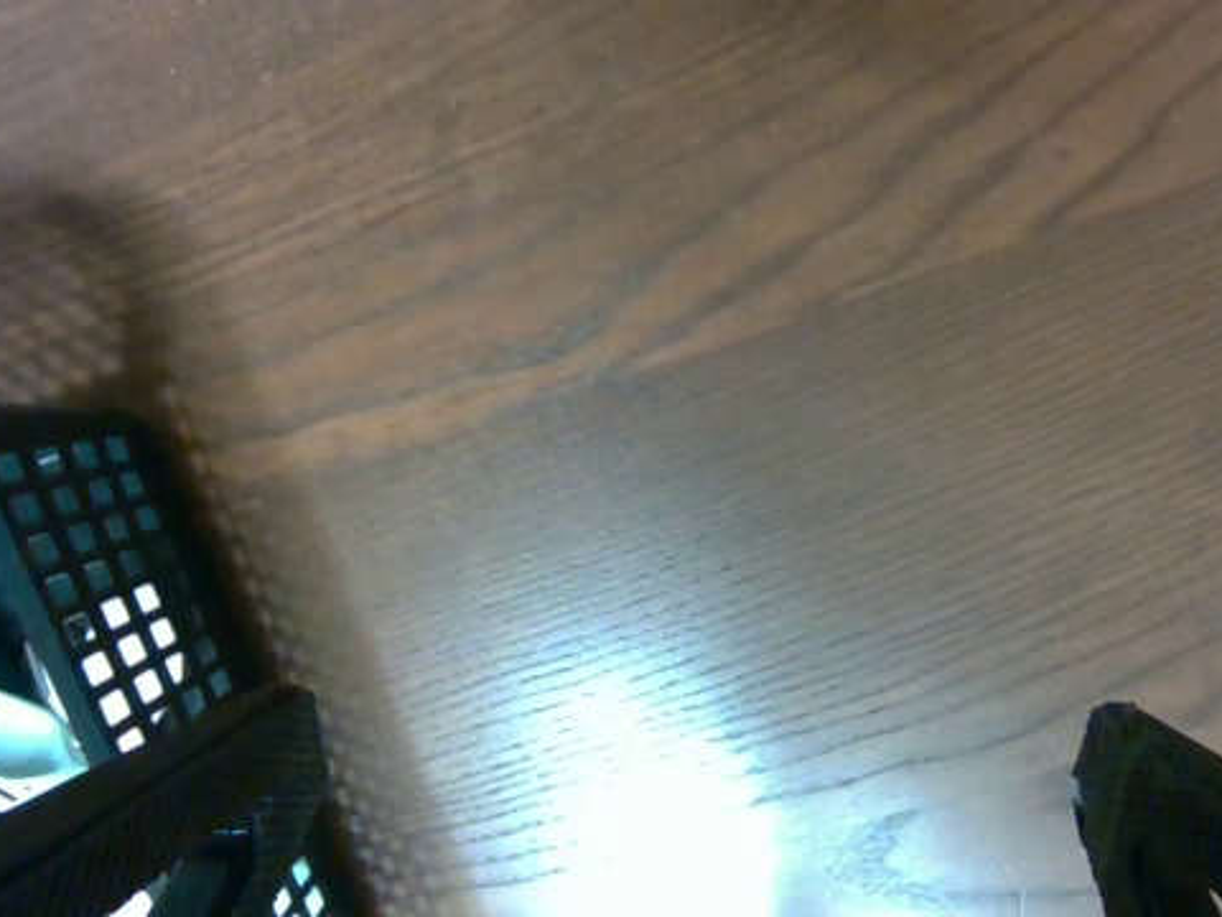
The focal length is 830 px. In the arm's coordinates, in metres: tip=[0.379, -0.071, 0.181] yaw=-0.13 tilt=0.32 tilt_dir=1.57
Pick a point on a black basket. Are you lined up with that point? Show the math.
Black basket: at (126, 622)
Going straight down, the gripper lands at: (720, 496)
Error right in the picture ≈ -0.175 m
Error up in the picture ≈ -0.032 m
Picture right, in the arm's axes = (cos(yaw), sin(yaw)) = (cos(-0.13), sin(-0.13)) = (0.992, -0.130)
Picture up, in the arm's axes = (-sin(yaw), cos(yaw)) = (0.130, 0.992)
Move = error right × picture right + error up × picture up = -0.175 × (0.992, -0.130) + (-0.032) × (0.130, 0.992) = (-0.178, -0.009) m
Goal = tip + move = (0.379, -0.071) + (-0.178, -0.009) = (0.201, -0.080) m
Length of the move = √((-0.178)² + (-0.009)²) = 0.178 m
Lined up (within 0.02 m)? 0.178 ≥ 0.02, so no
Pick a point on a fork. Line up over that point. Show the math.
Fork: at (1, 737)
Going straight down, the gripper lands at: (720, 496)
Error right in the picture ≈ -0.248 m
Error up in the picture ≈ -0.084 m
Picture right, in the arm's axes = (cos(yaw), sin(yaw)) = (cos(-0.13), sin(-0.13)) = (0.992, -0.130)
Picture up, in the arm's axes = (-sin(yaw), cos(yaw)) = (0.130, 0.992)
Move = error right × picture right + error up × picture up = -0.248 × (0.992, -0.130) + (-0.084) × (0.130, 0.992) = (-0.257, -0.051) m
Goal = tip + move = (0.379, -0.071) + (-0.257, -0.051) = (0.122, -0.122) m
Length of the move = √((-0.257)² + (-0.051)²) = 0.262 m
Lined up to begin with (within 0.02 m)? 0.262 ≥ 0.02, so no
